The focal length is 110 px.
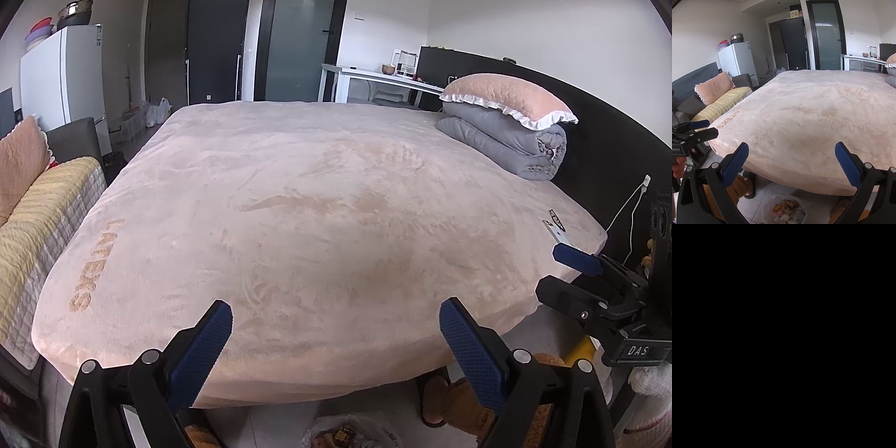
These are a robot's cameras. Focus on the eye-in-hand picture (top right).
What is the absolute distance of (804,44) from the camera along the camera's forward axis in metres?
1.764

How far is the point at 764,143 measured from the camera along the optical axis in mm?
403

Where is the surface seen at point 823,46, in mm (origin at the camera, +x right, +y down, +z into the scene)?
(811, -1386, 1791)

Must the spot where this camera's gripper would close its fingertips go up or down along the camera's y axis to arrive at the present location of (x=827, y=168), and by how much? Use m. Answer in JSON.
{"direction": "down", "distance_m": 0.129}

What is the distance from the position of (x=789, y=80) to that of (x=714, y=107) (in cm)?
102.1

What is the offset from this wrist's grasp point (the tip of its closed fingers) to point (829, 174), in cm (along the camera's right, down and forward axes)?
(11.9, 14.1, 12.0)

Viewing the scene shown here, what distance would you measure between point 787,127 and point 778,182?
25.7cm

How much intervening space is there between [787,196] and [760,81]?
2.740 metres

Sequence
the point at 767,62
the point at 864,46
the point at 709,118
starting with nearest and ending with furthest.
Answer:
the point at 709,118
the point at 864,46
the point at 767,62

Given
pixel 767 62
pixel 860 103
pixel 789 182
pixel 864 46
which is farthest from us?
pixel 767 62

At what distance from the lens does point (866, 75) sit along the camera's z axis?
0.987m

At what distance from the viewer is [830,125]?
423 mm

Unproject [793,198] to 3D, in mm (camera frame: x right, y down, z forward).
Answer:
(45, 482, 445)

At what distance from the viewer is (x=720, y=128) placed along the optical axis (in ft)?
1.776

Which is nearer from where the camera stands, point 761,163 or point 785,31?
point 761,163

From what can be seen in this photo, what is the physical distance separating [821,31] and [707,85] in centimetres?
232.4

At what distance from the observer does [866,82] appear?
0.772m

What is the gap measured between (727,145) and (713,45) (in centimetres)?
213.9

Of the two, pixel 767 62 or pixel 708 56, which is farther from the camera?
pixel 767 62

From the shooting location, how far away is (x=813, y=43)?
5.960 ft

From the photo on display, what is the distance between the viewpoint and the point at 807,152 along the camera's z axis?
333 millimetres

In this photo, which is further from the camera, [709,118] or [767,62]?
[767,62]

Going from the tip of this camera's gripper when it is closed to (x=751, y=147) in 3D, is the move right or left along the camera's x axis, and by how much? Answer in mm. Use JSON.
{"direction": "left", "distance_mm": 140}

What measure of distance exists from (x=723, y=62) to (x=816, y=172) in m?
2.231

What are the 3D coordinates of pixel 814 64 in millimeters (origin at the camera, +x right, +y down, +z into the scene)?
(645, -1038, 2085)

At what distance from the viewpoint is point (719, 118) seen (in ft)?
2.160

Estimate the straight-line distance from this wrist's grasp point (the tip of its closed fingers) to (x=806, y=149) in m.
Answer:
0.244
